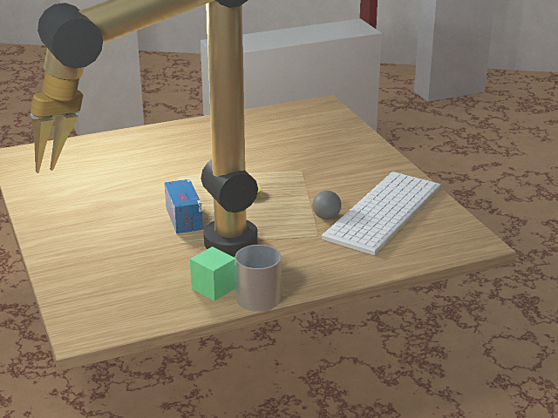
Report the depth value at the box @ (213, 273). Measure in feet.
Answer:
I'd say 6.3 feet.
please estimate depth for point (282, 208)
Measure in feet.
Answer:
Looks like 7.5 feet.
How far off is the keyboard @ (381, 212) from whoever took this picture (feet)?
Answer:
Depth: 7.3 feet.
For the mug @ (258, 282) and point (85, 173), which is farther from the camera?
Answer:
Point (85, 173) is further.
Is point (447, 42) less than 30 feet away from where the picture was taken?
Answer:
yep
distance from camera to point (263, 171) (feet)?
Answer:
Looks like 8.0 feet.
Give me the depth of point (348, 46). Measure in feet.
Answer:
Around 11.4 feet.
